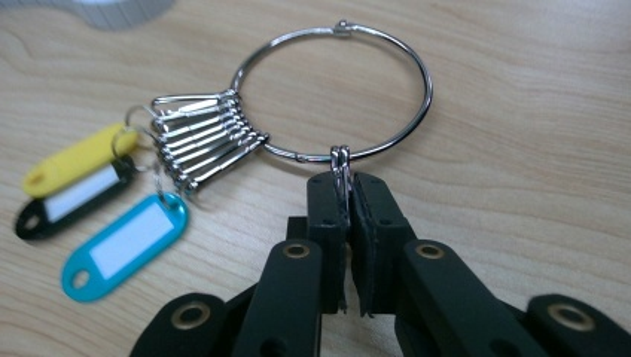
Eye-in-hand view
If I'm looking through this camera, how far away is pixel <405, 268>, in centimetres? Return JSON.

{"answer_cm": 6.9}

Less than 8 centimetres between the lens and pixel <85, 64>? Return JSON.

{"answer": false}

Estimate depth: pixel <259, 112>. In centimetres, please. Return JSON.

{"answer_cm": 14.5}

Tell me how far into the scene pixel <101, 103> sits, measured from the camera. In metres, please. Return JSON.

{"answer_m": 0.152}

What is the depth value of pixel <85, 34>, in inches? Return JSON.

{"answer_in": 7.0}

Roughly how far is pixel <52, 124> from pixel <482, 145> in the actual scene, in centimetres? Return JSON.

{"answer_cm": 19.0}

